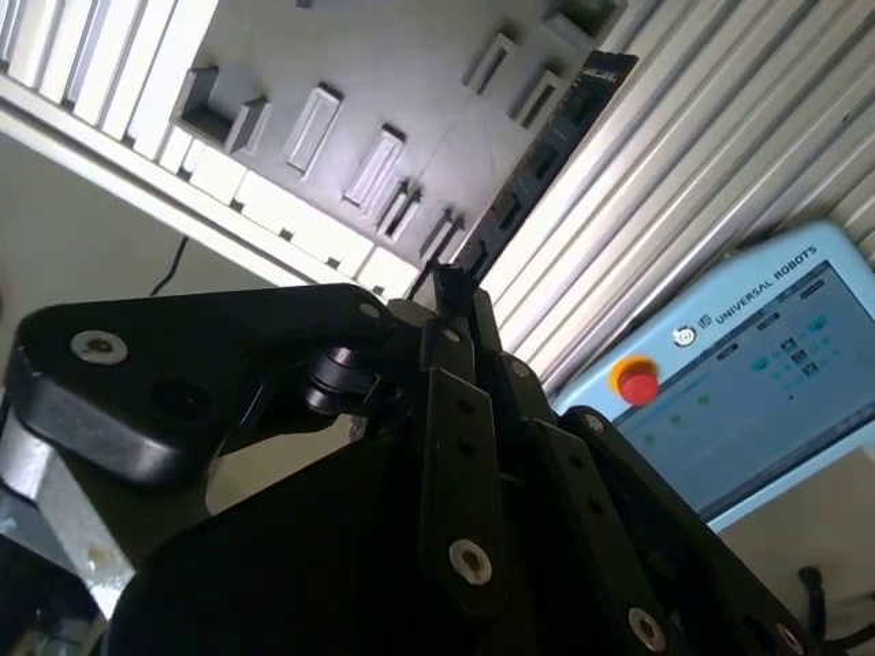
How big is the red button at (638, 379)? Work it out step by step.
Actual span ≈ 3.1 cm
Edge pixels: (638, 364), (638, 405)
Span in pixels = 405 - 364 = 41 px
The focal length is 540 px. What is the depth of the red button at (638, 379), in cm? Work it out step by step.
Depth = focal length × actual span / span in pixels = 540 × 3.1 / 41 = 40.8 cm
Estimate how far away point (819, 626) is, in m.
1.95
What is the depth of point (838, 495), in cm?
172.8
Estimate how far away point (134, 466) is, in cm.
6.5
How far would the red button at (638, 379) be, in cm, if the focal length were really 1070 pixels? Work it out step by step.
Depth = focal length × actual span / span in pixels = 1070 × 3.1 / 41 = 80.9 cm
